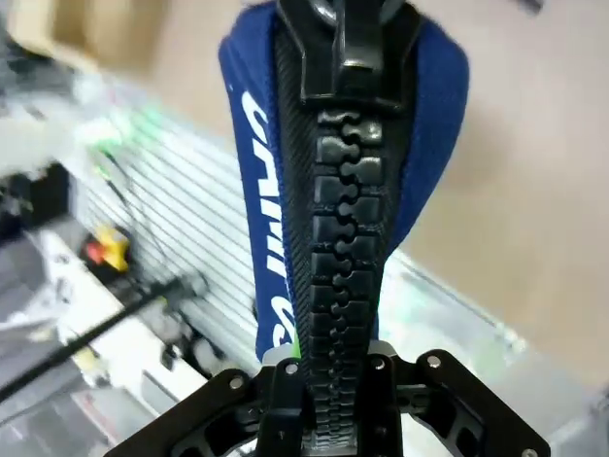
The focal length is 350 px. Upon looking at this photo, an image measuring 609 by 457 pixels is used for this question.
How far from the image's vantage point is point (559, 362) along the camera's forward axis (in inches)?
12.10

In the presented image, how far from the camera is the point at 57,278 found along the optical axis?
842mm

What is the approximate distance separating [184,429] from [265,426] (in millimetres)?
24

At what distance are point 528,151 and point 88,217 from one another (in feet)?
3.27

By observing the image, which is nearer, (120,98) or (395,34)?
(395,34)

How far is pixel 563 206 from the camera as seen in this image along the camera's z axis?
0.870 ft

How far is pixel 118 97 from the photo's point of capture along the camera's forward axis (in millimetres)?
647

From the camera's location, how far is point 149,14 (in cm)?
34.5

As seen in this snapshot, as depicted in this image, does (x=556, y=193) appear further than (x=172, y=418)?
Yes

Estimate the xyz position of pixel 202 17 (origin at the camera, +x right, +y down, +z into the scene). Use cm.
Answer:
(-12.0, -25.2, 35.8)

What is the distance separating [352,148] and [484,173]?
0.27 m

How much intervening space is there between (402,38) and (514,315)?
1.129 feet

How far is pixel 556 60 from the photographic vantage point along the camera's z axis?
227 mm

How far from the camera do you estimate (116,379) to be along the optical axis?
0.91 meters

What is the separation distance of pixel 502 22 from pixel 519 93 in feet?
0.21

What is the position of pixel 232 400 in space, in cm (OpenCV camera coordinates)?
(-2.2, 5.2, 9.7)

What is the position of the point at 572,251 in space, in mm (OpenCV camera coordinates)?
(258, 20, 272)

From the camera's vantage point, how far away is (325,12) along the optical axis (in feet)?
0.22

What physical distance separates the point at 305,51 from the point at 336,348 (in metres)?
0.07

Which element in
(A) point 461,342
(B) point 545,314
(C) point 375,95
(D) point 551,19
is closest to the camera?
(C) point 375,95

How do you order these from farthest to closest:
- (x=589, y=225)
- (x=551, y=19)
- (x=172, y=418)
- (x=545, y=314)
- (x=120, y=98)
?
(x=120, y=98) → (x=545, y=314) → (x=589, y=225) → (x=551, y=19) → (x=172, y=418)

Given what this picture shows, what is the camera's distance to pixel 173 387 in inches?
29.19

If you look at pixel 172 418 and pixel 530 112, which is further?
pixel 530 112
